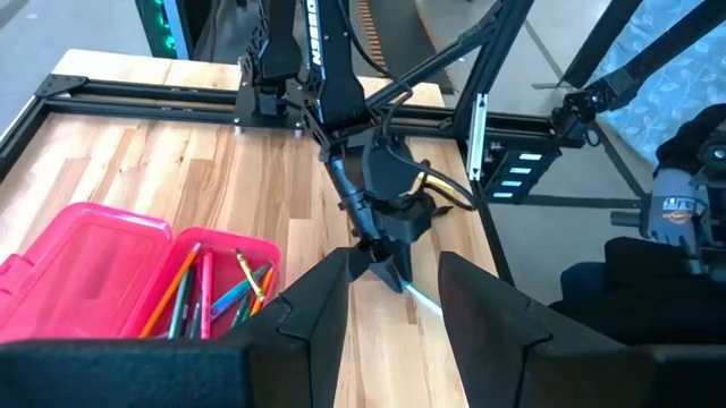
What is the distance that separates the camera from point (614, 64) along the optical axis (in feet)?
8.137

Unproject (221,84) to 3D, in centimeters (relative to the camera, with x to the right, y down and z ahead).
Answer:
(-28.4, -24.2, 72.1)

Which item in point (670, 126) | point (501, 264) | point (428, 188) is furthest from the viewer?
point (670, 126)

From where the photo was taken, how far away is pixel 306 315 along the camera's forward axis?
0.067m

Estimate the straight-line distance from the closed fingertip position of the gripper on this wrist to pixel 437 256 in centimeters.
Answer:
46.7

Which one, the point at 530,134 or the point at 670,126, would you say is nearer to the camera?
the point at 530,134

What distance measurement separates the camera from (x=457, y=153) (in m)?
0.713

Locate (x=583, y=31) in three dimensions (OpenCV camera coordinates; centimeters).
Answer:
(188.6, -152.2, 313.9)

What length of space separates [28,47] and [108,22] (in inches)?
18.01

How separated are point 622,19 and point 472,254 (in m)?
2.653

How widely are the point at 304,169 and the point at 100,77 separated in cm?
43.3

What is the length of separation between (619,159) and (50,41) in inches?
139.53

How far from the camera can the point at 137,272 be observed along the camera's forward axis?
47.3 centimetres

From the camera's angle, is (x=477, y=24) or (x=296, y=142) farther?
(x=296, y=142)

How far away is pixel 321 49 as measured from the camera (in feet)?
1.279

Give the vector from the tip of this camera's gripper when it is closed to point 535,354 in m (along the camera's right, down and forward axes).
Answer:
(0.017, 0.004, -0.052)

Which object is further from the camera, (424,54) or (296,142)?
(424,54)

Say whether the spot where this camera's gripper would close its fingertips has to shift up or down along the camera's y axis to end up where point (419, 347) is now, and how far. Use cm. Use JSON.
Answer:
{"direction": "down", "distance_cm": 16.2}

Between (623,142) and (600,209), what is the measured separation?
0.751m

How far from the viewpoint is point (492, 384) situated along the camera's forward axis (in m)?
0.073

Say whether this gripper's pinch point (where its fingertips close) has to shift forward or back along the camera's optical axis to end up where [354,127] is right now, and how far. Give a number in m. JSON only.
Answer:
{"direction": "forward", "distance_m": 0.325}

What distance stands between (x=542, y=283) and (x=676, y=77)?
5.292 ft

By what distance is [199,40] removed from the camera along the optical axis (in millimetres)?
1811

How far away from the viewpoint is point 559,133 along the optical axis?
0.771 meters

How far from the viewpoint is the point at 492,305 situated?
0.238 ft

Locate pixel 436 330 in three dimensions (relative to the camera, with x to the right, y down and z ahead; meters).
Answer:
(0.094, 0.165, 0.489)

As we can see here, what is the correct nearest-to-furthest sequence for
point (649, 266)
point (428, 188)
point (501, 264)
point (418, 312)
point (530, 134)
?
point (418, 312)
point (501, 264)
point (428, 188)
point (530, 134)
point (649, 266)
